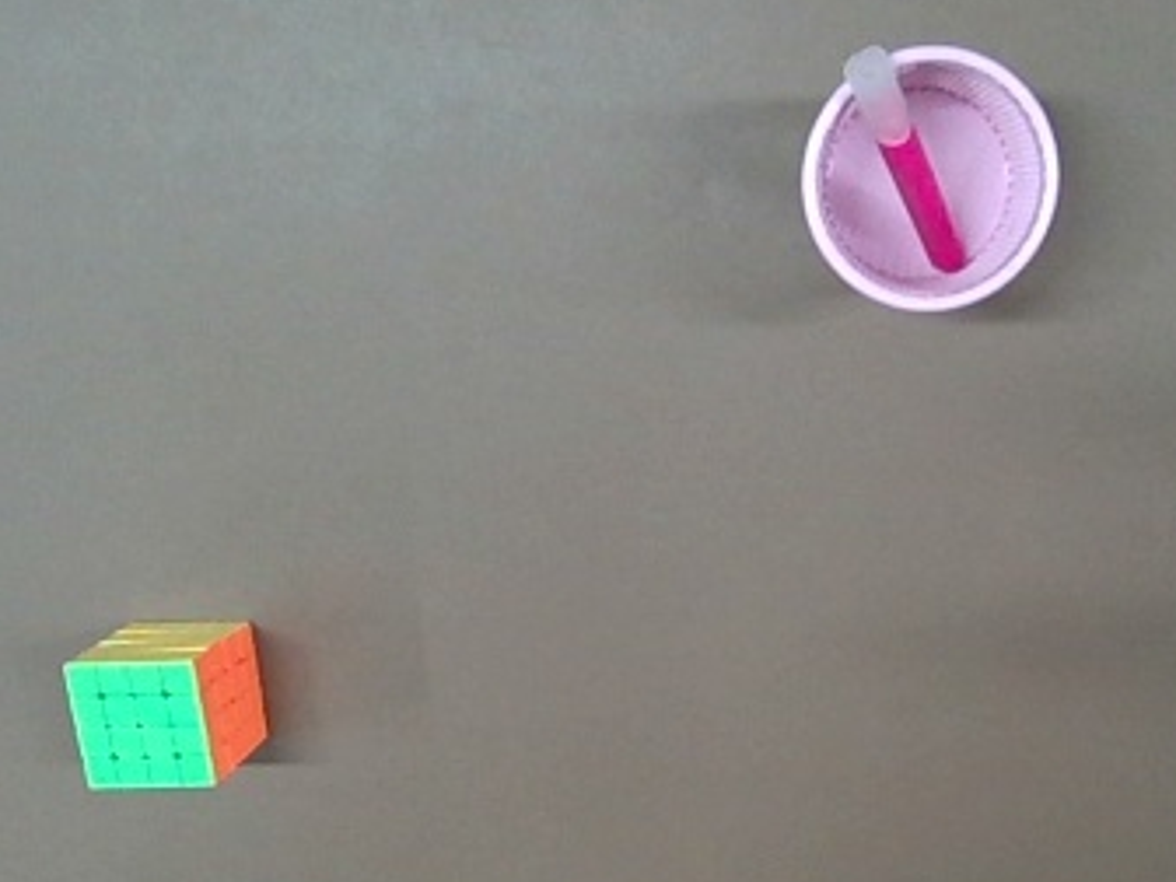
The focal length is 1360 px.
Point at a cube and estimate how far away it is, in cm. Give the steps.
Location: (169, 712)
Edge pixels: (161, 623), (168, 784)
Span in the image = √((168 - 161)² + (784 - 623)²) = 161 px
Physical span ≈ 7.5 cm
Depth = focal length × physical span / span in the image = 1360 × 7.5 / 161 = 63.4 cm
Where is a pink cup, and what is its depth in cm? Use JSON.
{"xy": [985, 134], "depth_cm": 53.9}
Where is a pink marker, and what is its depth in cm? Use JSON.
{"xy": [869, 75], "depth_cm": 45.4}
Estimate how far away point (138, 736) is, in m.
0.59
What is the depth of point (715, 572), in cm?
62.1
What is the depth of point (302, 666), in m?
0.64
